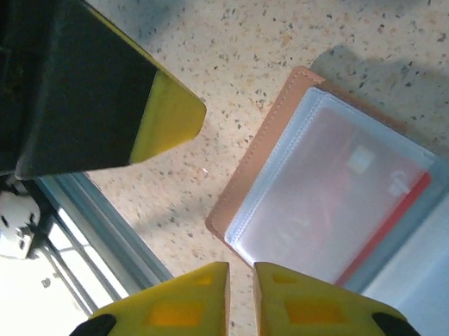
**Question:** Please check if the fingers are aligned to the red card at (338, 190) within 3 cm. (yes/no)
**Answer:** No

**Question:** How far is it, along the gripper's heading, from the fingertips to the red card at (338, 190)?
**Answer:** Approximately 6.0 cm

